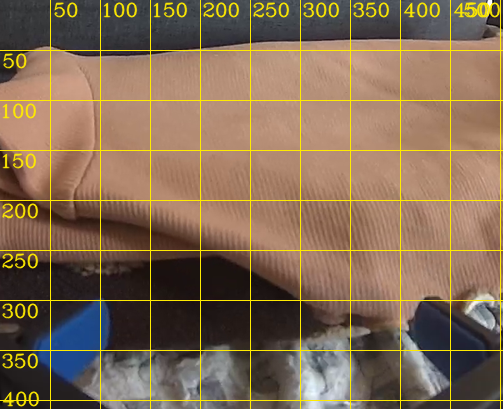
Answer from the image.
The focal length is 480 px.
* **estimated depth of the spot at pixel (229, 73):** 25.4 cm
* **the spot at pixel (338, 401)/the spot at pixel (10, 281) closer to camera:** The spot at pixel (10, 281)
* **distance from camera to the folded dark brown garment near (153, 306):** 19.3 cm
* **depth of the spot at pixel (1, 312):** 17.8 cm
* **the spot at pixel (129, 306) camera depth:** 19.1 cm
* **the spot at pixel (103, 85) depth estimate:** 23.5 cm
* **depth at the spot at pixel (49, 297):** 18.4 cm
